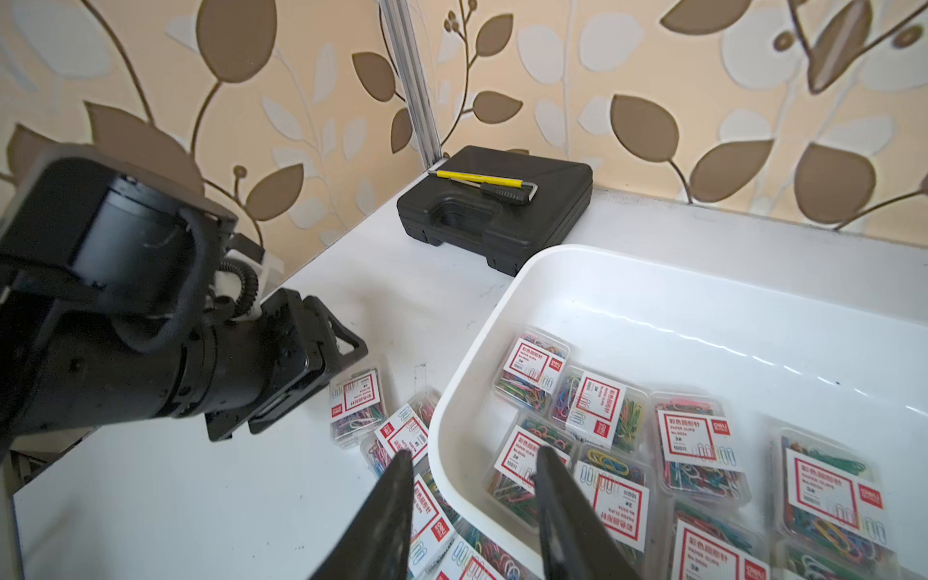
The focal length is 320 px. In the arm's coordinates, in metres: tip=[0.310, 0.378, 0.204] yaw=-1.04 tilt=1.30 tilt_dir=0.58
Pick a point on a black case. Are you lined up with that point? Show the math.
Black case: pixel (446, 212)
Where the gripper would land, going straight down: (513, 562)
Gap right in the picture ≈ -0.066 m
Gap up in the picture ≈ 0.385 m
Picture right, in the arm's axes = (cos(yaw), sin(yaw)) = (cos(-1.04), sin(-1.04)) = (0.506, -0.862)
Picture up, in the arm's axes = (-sin(yaw), cos(yaw)) = (0.862, 0.506)
Move = gap right × picture right + gap up × picture up = -0.066 × (0.506, -0.862) + 0.385 × (0.862, 0.506) = (0.298, 0.252) m
New position = tip + move = (0.310, 0.378) + (0.298, 0.252) = (0.608, 0.630) m
Length of the move = √(0.298² + 0.252²) = 0.390 m
Lined up (within 0.02 m)? 0.390 ≥ 0.02, so no
